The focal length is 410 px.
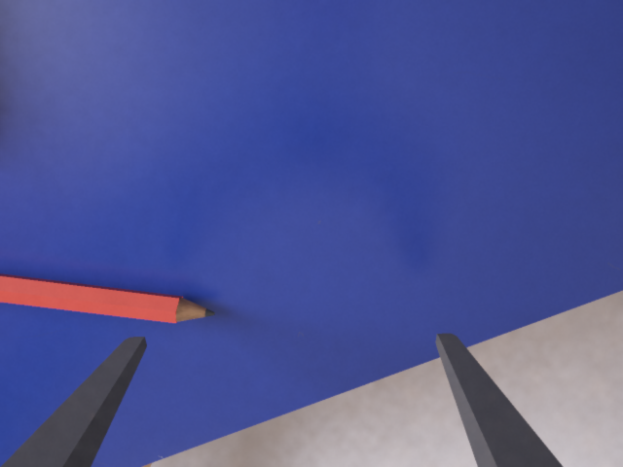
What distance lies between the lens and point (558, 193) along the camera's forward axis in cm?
13.5

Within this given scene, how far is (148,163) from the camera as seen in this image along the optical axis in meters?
0.134

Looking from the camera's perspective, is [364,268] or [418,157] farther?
[364,268]

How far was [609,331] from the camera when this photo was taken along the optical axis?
0.468 meters

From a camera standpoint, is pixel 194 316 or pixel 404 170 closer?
pixel 404 170

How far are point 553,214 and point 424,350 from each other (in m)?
0.072

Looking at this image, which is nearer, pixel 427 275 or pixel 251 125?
pixel 251 125

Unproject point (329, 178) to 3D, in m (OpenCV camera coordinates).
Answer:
(0.006, -0.018, 0.134)

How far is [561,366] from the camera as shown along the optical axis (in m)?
0.465

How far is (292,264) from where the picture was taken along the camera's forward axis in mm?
151

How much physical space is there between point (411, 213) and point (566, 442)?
401 millimetres

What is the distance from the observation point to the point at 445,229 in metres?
0.142

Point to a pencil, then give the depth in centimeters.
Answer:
[98, 300], 15.0 centimeters

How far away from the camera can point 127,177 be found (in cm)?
13.6

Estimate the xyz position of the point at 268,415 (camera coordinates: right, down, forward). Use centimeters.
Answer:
(-2.0, 8.6, 19.4)

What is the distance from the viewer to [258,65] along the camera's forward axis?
0.118 m

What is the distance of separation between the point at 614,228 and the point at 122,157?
0.165 metres

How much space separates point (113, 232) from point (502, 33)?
13.8 centimetres
